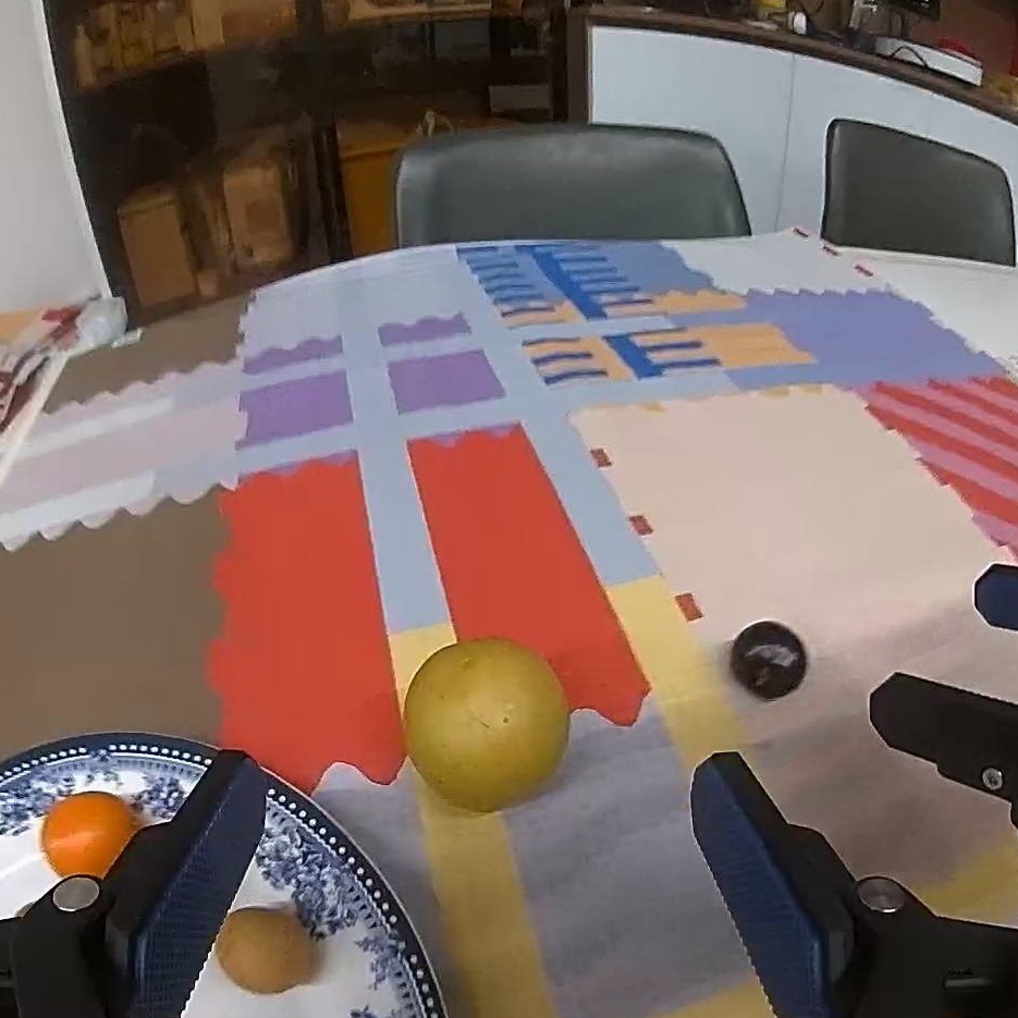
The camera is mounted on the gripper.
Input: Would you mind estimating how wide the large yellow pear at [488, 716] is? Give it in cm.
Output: 4.5 centimeters
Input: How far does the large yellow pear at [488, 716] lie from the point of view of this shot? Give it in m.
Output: 0.174 meters
